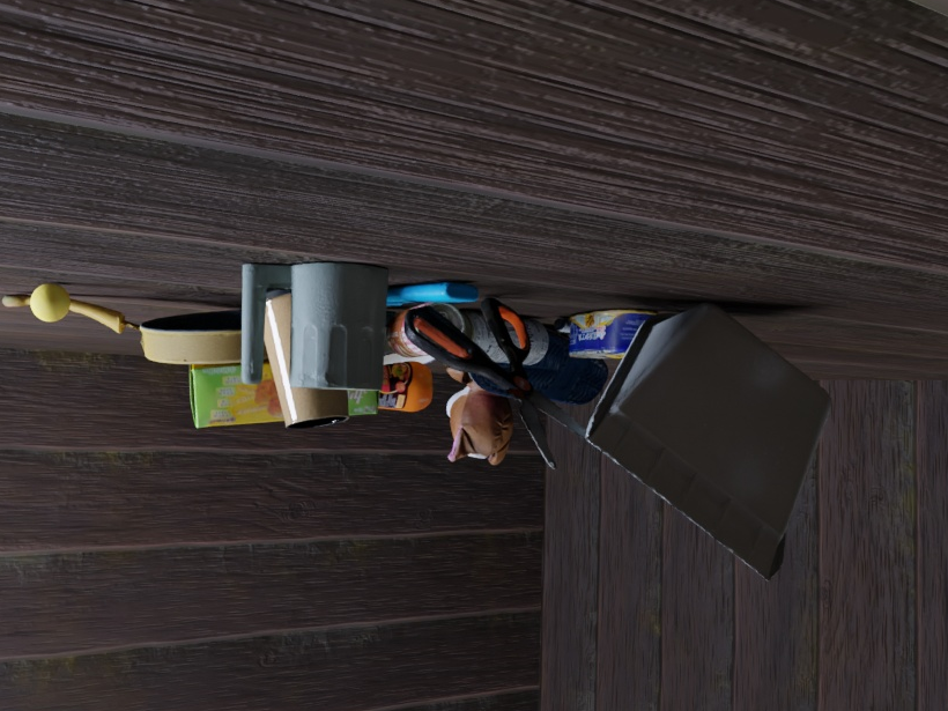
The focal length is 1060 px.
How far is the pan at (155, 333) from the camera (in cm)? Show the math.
Edge pixels: (1, 303), (241, 340)
Physical size across the view ≈ 28.3 cm
Size in pixels = sqrt((241 - 1)^2 + (340 - 303)^2) = 243 px
Distance from the camera = focal length * physical size / size in pixels = 1060 * 28.3 / 243 = 123.4 cm
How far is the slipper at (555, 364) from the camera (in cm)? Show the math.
Edge pixels: (473, 375), (600, 392)
Physical size across the view ≈ 17.9 cm
Size in pixels = sqrt((600 - 473)^2 + (392 - 375)^2) = 128 px
Distance from the camera = focal length * physical size / size in pixels = 1060 * 17.9 / 128 = 148.2 cm
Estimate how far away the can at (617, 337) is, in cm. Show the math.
Edge pixels: (568, 317), (652, 317)
Physical size across the view ≈ 9.7 cm
Size in pixels = 652 - 568 = 84 px
Distance from the camera = focal length * physical size / size in pixels = 1060 * 9.7 / 84 = 122.4 cm
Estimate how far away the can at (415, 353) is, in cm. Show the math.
Edge pixels: (389, 325), (464, 325)
Physical size across the view ≈ 8.4 cm
Size in pixels = 464 - 389 = 75 px
Distance from the camera = focal length * physical size / size in pixels = 1060 * 8.4 / 75 = 118.7 cm
